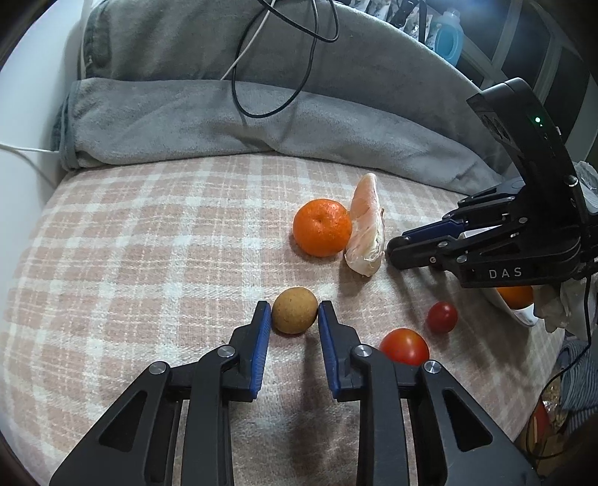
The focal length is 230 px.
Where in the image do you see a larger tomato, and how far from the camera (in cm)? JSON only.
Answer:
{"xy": [405, 346], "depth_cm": 10.6}

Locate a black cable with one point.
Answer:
(261, 116)

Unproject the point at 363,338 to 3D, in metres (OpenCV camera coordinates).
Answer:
(0.042, 0.056, 0.131)

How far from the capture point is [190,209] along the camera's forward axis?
6.34 inches

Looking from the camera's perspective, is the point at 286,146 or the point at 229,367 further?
the point at 286,146

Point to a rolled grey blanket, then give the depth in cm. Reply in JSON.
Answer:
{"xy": [224, 120], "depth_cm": 19.5}

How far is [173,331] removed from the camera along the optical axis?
4.15 inches

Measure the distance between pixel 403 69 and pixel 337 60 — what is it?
95 mm

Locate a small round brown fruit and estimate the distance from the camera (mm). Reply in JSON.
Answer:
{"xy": [295, 316], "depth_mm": 116}

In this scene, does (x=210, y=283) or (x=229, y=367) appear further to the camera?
(x=210, y=283)

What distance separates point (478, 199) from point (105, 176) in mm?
345

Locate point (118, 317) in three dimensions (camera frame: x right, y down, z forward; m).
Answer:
(-0.101, 0.039, 0.098)

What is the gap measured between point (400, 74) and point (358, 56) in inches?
2.60

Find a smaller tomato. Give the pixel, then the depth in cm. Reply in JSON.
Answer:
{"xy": [442, 317], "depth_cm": 13.5}

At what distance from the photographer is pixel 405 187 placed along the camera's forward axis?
275mm

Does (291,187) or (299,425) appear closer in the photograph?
(299,425)

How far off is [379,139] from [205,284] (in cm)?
24.6

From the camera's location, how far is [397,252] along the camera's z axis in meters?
0.169

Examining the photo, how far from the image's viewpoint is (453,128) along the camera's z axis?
0.939 feet

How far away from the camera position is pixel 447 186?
0.313 m

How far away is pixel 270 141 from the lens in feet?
0.730

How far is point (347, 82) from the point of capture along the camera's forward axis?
22.6 centimetres
